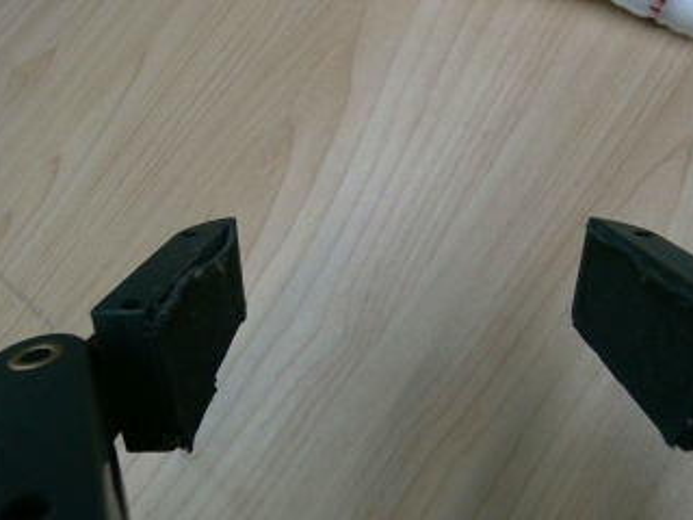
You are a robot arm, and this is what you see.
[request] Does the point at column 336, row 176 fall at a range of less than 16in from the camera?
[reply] yes
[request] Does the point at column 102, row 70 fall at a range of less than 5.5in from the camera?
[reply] no
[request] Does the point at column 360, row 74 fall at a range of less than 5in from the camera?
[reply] no
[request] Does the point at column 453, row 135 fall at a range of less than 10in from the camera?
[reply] yes
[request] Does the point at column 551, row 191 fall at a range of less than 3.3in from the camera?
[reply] no
